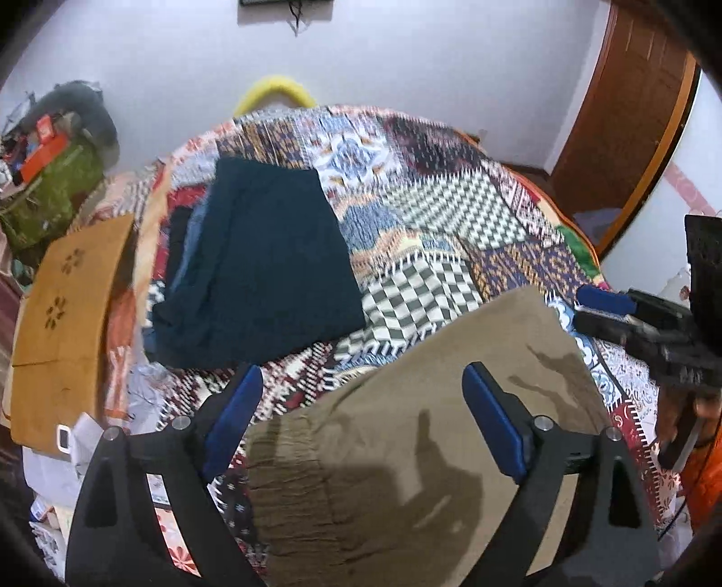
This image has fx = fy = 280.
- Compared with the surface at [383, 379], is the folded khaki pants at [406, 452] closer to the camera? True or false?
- True.
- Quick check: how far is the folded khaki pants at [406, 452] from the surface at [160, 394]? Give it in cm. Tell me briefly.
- About 28 cm apart.
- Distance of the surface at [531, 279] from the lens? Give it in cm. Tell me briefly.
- About 38 cm from the camera.
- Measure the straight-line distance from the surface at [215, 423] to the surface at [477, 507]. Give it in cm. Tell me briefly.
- roughly 16 cm
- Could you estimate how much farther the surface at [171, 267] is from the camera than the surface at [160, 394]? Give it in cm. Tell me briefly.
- 7 cm farther.
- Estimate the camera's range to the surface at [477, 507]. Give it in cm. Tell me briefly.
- 12 cm.
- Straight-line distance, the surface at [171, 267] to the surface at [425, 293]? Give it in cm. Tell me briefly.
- Estimated: 33 cm.
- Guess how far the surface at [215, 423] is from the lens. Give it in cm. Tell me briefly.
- Roughly 7 cm from the viewpoint.
